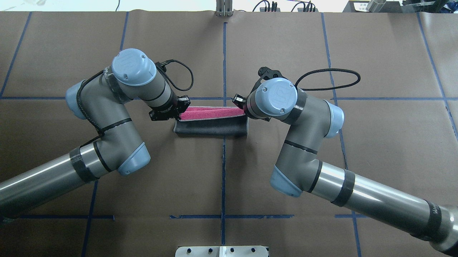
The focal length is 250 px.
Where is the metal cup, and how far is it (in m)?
(375, 6), 1.079 m
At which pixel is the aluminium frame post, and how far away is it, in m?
(224, 8), 0.991 m
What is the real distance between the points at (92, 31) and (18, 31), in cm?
29.0
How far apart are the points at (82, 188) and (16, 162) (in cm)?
23.6
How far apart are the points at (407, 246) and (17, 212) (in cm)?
97.8
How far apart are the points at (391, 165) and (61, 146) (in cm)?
109.0
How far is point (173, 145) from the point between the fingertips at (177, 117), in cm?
9.5
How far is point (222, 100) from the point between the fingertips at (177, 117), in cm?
17.5
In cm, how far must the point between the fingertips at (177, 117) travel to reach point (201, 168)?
18.4
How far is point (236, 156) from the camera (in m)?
0.823
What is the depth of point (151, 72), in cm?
52.2
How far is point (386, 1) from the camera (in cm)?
107.7
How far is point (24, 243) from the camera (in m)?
0.717
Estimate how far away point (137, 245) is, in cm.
72.7
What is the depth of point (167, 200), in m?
0.772
